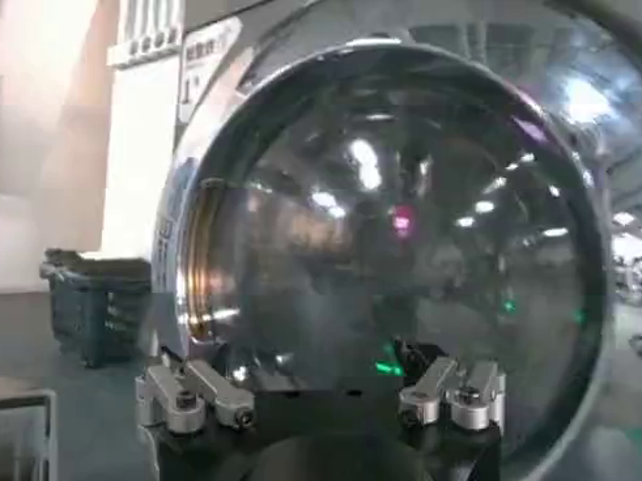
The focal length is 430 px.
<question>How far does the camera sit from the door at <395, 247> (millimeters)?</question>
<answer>463 millimeters</answer>
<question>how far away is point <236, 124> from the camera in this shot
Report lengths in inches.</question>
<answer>19.1 inches</answer>
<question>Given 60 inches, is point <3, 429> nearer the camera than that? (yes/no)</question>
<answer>yes</answer>
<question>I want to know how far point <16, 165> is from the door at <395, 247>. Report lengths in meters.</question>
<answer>1.618 meters</answer>
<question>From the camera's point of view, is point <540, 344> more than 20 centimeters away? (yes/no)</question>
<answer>yes</answer>
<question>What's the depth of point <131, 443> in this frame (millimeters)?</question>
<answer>1159 millimeters</answer>
